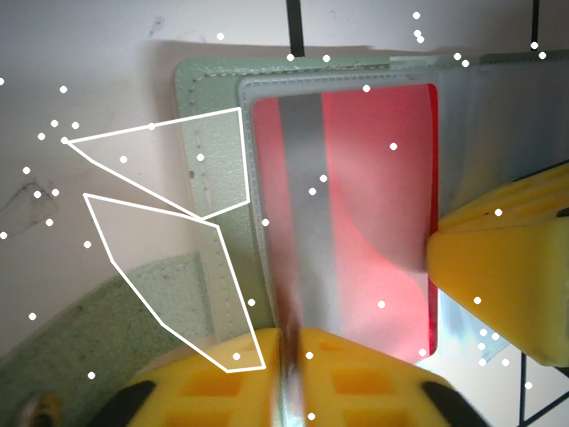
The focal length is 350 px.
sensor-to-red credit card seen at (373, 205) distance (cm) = 9.8
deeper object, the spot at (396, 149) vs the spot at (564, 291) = spot at (396, 149)
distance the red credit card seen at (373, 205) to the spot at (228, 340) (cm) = 5.2
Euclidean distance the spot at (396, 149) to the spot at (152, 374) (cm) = 8.2
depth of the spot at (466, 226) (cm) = 9.5
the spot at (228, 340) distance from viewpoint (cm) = 8.4
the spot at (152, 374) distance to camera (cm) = 6.8
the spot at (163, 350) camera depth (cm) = 8.1
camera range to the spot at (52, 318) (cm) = 7.2
